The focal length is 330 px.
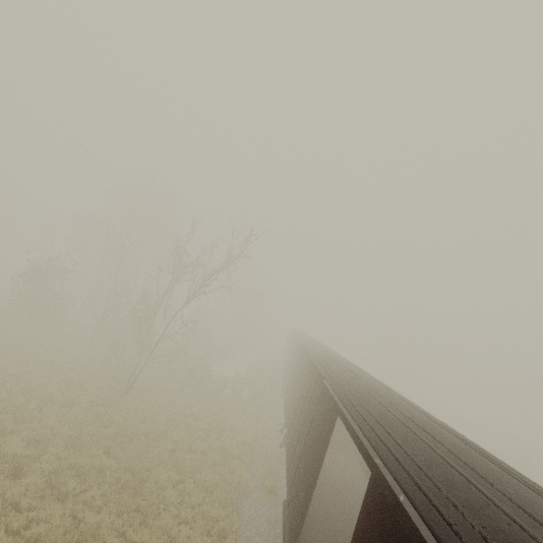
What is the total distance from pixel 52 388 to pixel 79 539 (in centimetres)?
881

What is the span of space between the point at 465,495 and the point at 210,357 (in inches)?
1117

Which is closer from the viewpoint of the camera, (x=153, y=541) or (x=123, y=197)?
(x=153, y=541)

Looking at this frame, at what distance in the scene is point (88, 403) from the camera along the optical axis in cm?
1498

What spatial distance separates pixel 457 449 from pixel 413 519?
2.81m

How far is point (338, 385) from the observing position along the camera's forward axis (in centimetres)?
868

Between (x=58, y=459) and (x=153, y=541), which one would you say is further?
(x=58, y=459)

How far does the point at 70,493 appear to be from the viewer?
946cm

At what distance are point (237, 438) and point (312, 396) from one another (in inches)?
269

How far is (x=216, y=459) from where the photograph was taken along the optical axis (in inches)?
520

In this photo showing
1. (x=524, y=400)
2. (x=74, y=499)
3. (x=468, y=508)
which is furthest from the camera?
(x=524, y=400)

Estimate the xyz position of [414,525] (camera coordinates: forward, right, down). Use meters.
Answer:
(2.80, 1.31, 2.31)

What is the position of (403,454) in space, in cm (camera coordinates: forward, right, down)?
(443, 188, 261)

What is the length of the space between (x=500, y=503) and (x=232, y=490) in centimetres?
985

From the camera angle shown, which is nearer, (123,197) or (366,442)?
(366,442)

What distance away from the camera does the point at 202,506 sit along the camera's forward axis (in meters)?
10.1

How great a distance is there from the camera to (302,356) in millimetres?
18398

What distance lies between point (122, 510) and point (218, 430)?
7.00 meters

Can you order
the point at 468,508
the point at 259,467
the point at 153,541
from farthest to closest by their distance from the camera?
the point at 259,467, the point at 153,541, the point at 468,508

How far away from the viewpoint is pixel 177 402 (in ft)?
59.7
